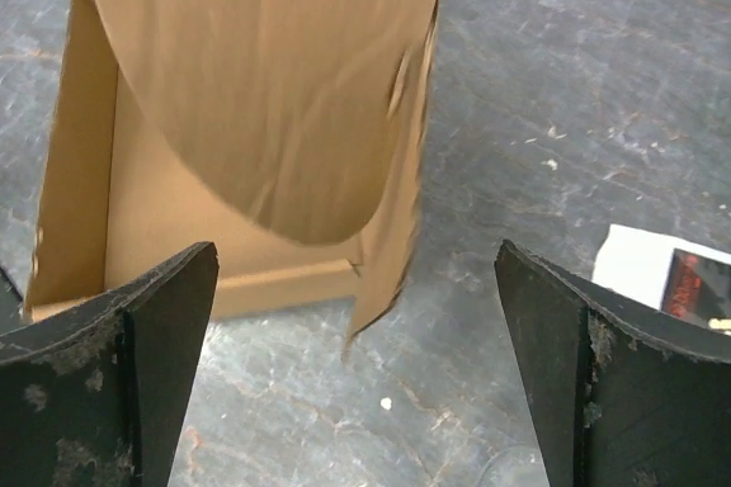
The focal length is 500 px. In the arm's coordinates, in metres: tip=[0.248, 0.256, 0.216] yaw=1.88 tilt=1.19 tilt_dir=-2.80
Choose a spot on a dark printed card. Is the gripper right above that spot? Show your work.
Dark printed card: pixel (721, 297)
Where the gripper would land: (383, 308)
Error right in the image ~ 0.223 m
Error up in the image ~ 0.001 m
Image right, in the arm's axes = (cos(yaw), sin(yaw)) = (cos(1.88), sin(1.88)) = (-0.304, 0.953)
Image up, in the arm's axes = (-sin(yaw), cos(yaw)) = (-0.953, -0.304)
Move = error right * image right + error up * image up = 0.223 * (-0.304, 0.953) + 0.001 * (-0.953, -0.304) = (-0.069, 0.212) m
New position = tip + move = (0.248, 0.256) + (-0.069, 0.212) = (0.179, 0.468) m
Length of the move = sqrt((-0.069)**2 + 0.212**2) = 0.223 m
Lined up (within 0.02 m)? 0.223 >= 0.02, so no
